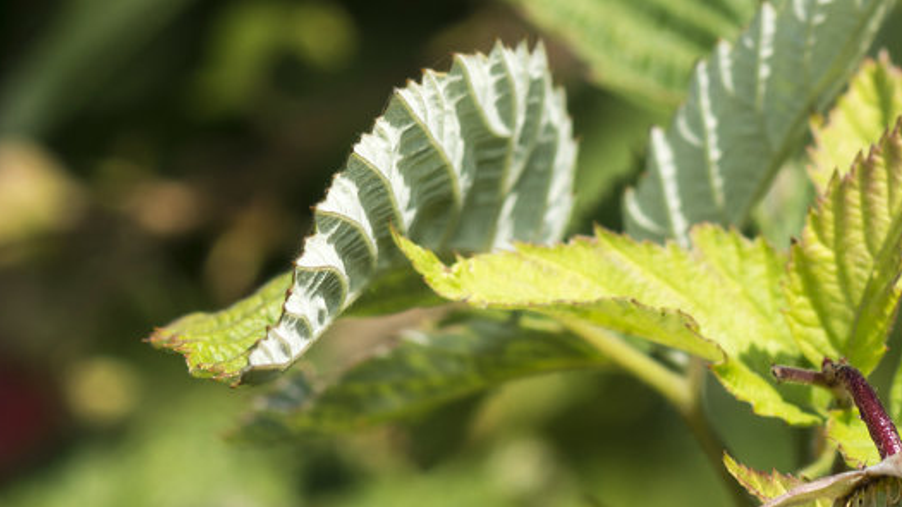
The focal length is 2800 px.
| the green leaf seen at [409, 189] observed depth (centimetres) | 18.3 |
